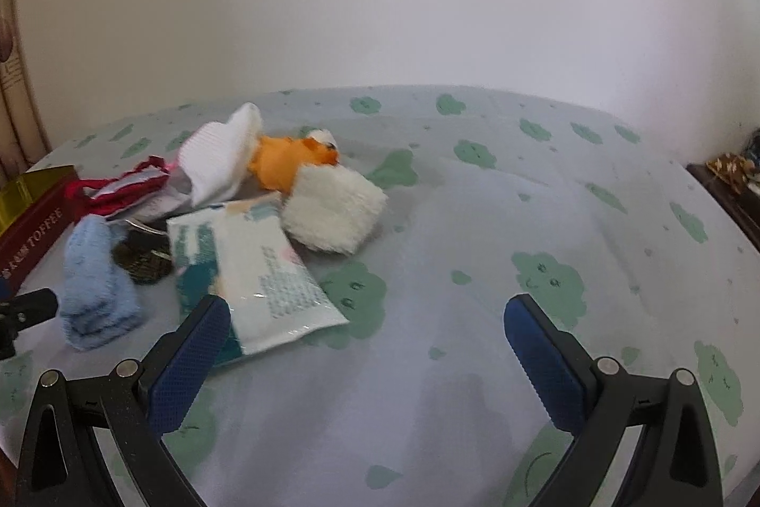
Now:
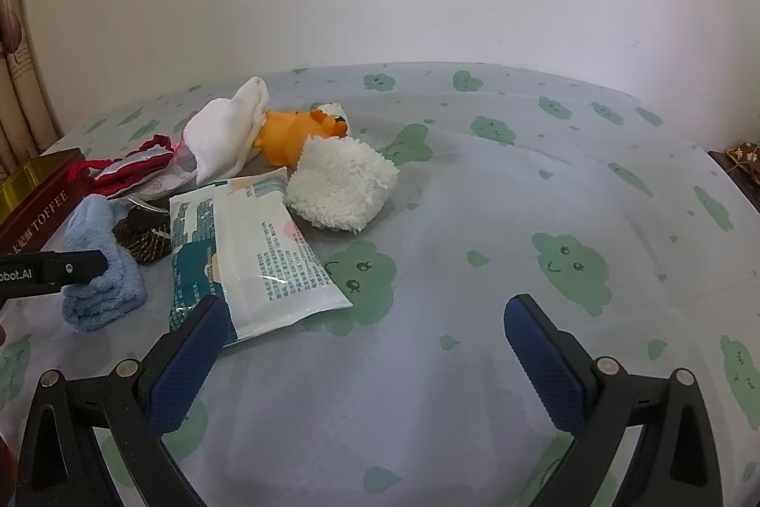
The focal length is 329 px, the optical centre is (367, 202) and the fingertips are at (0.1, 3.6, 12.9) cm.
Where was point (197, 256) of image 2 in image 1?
[200, 277]
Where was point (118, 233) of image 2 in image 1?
[117, 254]
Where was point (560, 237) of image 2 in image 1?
[538, 255]
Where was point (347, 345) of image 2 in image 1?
[345, 357]
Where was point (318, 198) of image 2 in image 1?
[313, 223]
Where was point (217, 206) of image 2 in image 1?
[216, 229]
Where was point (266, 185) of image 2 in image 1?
[263, 209]
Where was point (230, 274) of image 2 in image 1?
[233, 294]
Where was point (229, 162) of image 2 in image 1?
[224, 185]
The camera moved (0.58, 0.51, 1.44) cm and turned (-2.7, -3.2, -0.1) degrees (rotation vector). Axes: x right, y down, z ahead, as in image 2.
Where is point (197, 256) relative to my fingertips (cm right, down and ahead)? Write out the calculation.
Match in image 1: (200, 277)
Lens distortion: noticeable, but triangulation still works here
Corrected for the turn = (200, 277) rotated by (2.7, 3.2, 0.1) degrees = (224, 259)
Shift in x = 224 - 197 = 27 px
Pixels from centre = 224 - 367 = -143 px
Depth = (focal length * move right - pixels from centre * move ahead) / shift = (329 * 0.58 - (-143) * 1.44) / 27 = (190.82 - (-205.92)) / 27 = 396.74 / 27 = 14.7 cm
Right of the camera: about -8.5 cm
Down from the camera: about 2.7 cm
From the fingertips = (right, down, depth) - fingertips = (-8.5, 2.7, 14.7) - (0.1, 3.6, 12.9) = (-8.6, -0.9, 1.8) cm
Would the fingertips close on that exact spot? no
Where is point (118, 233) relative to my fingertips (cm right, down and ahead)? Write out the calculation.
Match in image 1: (117, 254)
Lens distortion: noticeable, but triangulation still works here
Corrected for the turn = (117, 254) rotated by (2.7, 3.2, 0.1) degrees = (146, 236)
Shift in x = 146 - 118 = 28 px
Pixels from centre = 146 - 367 = -221 px
Depth = (focal length * move right - pixels from centre * move ahead) / shift = (329 * 0.58 - (-221) * 1.44) / 28 = (190.82 - (-318.24)) / 28 = 509.06 / 28 = 18.2 cm
Right of the camera: about -17.5 cm
Down from the camera: about 2.2 cm
From the fingertips = (right, down, depth) - fingertips = (-17.5, 2.2, 18.2) - (0.1, 3.6, 12.9) = (-17.6, -1.4, 5.3) cm
Would the fingertips close on that exact spot? no
